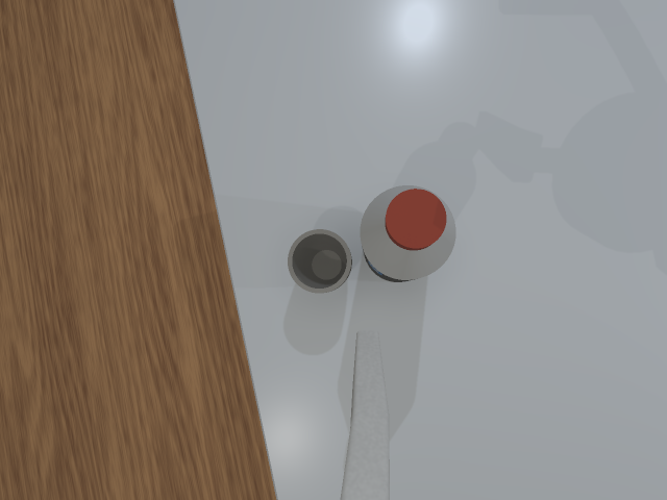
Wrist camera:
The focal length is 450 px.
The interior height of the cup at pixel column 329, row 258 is 5.5 centimetres.
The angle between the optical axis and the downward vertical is 7°.
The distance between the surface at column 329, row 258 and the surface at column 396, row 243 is 17.5 centimetres.
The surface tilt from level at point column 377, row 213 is 65°.
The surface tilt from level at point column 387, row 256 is 65°.
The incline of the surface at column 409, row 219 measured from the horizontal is 0°.
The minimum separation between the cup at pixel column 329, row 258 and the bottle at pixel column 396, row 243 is 1.0 centimetres.
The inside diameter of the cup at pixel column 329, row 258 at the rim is 4.2 centimetres.
